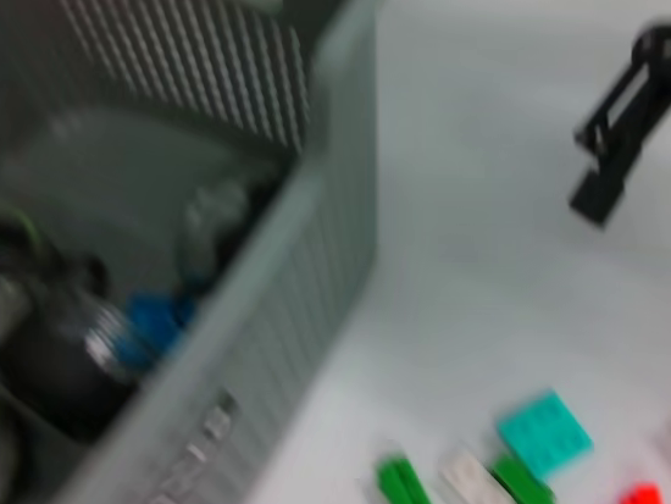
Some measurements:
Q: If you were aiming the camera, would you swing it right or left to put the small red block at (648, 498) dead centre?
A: right
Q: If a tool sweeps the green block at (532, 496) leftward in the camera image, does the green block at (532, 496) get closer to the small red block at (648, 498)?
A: no
